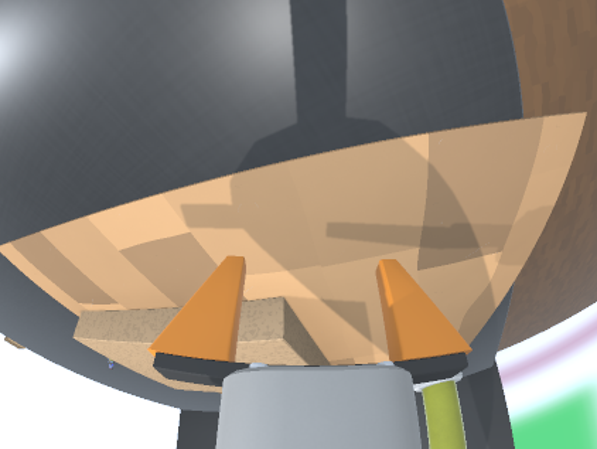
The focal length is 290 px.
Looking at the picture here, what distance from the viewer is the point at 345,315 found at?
21.3 centimetres

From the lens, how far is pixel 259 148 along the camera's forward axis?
4.23 inches

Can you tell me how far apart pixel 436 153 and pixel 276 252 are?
92 millimetres

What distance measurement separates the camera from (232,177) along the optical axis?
116mm

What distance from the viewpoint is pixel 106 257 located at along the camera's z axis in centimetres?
15.8

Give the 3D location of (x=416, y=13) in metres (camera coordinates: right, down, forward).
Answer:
(0.037, -0.065, 0.070)

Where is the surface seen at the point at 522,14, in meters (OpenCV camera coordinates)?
(0.691, -0.621, 0.541)

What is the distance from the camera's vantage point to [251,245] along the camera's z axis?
149mm

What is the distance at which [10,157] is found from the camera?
99 mm

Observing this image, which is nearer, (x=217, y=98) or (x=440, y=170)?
(x=217, y=98)

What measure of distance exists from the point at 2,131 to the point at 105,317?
181 mm

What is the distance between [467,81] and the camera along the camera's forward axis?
0.086 m

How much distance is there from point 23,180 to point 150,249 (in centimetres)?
8.8

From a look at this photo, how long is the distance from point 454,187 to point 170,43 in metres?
0.129

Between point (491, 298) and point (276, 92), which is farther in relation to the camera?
point (491, 298)

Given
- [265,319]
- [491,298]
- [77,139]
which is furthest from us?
[491,298]

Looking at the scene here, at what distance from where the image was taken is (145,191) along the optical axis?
121 millimetres
